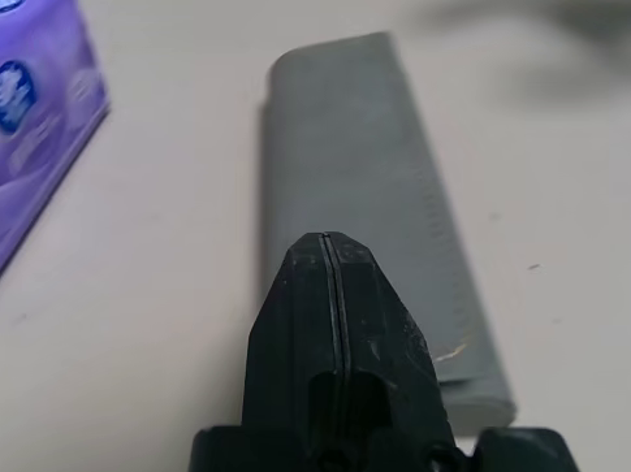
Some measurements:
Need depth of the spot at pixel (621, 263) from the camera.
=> roughly 7.2 in
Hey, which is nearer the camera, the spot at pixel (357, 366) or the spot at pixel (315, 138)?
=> the spot at pixel (357, 366)
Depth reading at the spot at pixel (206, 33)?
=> roughly 11.2 in
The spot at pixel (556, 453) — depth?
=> roughly 2.5 in
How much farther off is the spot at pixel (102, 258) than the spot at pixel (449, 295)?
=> roughly 1.5 in
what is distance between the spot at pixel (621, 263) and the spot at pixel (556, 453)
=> roughly 5.6 in
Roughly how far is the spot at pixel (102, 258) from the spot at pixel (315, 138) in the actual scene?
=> roughly 3.4 in
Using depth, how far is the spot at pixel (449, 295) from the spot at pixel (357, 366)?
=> roughly 2.6 in
